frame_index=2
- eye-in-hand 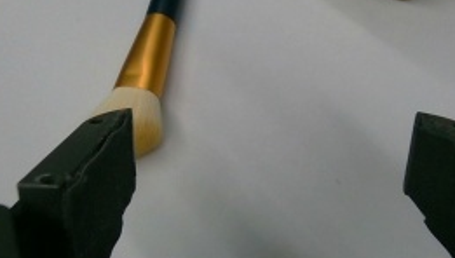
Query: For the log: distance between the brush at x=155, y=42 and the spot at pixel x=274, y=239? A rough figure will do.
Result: Roughly 105 millimeters
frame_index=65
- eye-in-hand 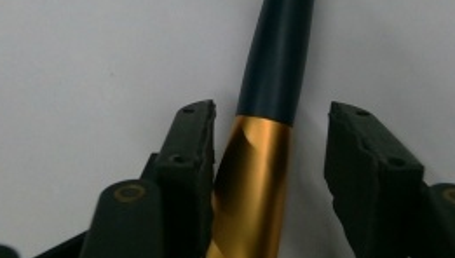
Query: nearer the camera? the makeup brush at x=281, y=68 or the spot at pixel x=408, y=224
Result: The spot at pixel x=408, y=224
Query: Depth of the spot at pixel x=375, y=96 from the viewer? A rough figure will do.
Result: Roughly 116 millimeters
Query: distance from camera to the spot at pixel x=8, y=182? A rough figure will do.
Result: Roughly 123 millimeters
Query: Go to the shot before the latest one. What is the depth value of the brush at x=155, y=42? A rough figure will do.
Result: Roughly 183 millimeters
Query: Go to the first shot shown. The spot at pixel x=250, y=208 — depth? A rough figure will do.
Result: Roughly 159 millimeters
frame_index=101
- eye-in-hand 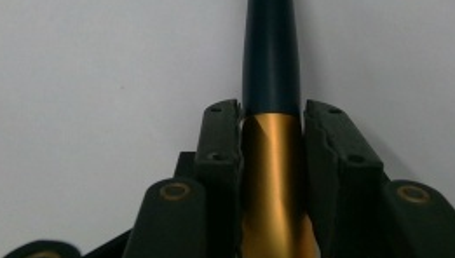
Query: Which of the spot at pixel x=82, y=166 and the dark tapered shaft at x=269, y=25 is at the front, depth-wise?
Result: The dark tapered shaft at x=269, y=25
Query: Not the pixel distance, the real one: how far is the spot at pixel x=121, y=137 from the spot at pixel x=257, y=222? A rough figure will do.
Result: Roughly 69 millimeters
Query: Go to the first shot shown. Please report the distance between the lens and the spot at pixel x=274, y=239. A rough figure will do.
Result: Roughly 153 millimeters
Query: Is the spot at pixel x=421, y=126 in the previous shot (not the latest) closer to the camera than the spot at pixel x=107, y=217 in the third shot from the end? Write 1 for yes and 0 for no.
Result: 0
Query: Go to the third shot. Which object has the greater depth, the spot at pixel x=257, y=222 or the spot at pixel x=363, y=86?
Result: The spot at pixel x=363, y=86
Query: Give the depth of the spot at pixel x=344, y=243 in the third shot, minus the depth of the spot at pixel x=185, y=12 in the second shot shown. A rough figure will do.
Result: -53 millimeters
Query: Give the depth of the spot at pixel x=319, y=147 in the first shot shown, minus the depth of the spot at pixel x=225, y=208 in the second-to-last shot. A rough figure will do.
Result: 83 millimeters
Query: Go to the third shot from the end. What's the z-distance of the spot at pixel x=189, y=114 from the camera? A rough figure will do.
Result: Roughly 181 millimeters
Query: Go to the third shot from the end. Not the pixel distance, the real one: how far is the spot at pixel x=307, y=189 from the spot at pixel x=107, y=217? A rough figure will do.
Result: Roughly 99 millimeters
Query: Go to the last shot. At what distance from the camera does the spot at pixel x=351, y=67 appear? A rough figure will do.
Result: Roughly 126 millimeters
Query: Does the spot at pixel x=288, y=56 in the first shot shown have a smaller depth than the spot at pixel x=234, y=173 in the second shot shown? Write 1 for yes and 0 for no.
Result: 0
